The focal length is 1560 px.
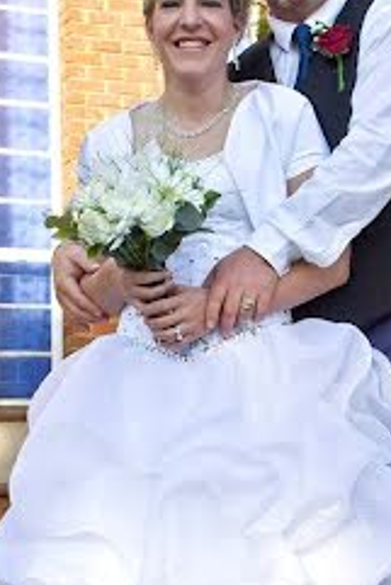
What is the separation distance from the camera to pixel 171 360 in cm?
371

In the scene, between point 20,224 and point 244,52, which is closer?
point 244,52

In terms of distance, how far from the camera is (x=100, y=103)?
35.5 ft

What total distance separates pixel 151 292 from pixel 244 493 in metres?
0.53

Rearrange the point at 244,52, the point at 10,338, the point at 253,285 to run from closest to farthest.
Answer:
the point at 253,285 < the point at 244,52 < the point at 10,338

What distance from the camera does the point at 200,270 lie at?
3.84 meters

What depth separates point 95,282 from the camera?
3.84 meters

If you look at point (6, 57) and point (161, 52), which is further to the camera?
point (6, 57)

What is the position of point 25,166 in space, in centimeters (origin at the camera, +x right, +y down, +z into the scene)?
(-117, -87, 1094)

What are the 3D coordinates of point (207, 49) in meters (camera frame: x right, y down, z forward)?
(0.03, -0.59, 3.85)

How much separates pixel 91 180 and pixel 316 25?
0.75m

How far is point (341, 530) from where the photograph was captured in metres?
3.47

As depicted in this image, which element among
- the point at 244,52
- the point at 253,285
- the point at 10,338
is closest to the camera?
the point at 253,285

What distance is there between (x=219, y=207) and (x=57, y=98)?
732 cm

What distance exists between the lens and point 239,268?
3.62 m

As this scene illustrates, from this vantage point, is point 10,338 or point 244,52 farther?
point 10,338

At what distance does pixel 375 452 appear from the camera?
356cm

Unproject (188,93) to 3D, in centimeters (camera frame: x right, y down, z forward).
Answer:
(-2, -50, 394)

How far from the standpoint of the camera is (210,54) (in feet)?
12.7

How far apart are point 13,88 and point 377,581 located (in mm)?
8002

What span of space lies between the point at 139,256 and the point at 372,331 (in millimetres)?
678

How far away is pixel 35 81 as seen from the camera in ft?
36.2

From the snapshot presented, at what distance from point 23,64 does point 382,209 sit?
746 centimetres
